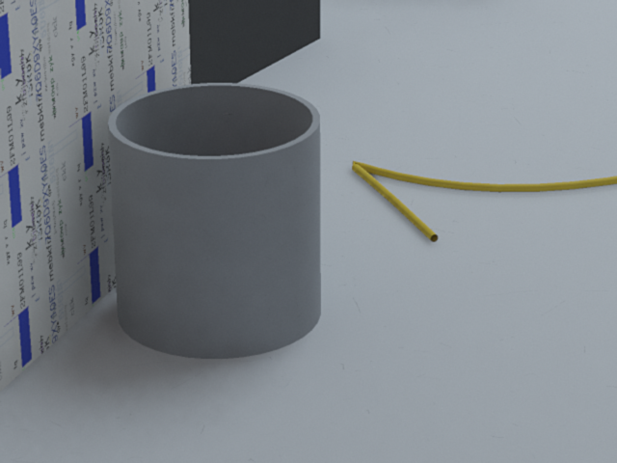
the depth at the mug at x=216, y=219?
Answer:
Maybe 77.7 centimetres.
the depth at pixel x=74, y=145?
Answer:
Maybe 80.5 centimetres.
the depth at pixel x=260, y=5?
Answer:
Maybe 110.0 centimetres.
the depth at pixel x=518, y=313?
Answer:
Maybe 83.8 centimetres.
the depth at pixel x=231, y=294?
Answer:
Maybe 79.1 centimetres.
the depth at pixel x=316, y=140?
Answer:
Maybe 79.7 centimetres.
